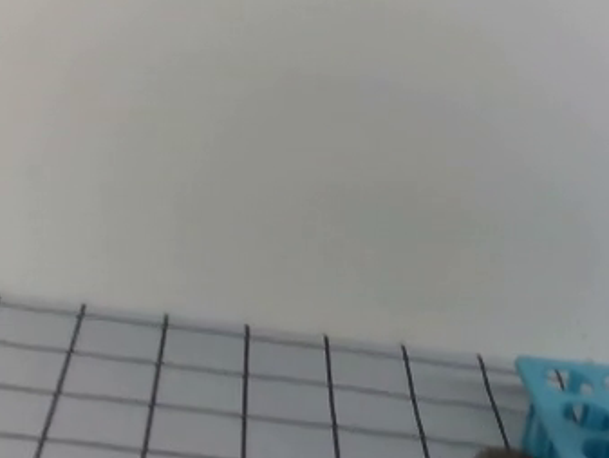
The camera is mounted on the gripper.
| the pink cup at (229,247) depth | no pink cup in this image |
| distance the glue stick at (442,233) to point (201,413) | can't see any glue stick |
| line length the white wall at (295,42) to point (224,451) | 22.9 cm |
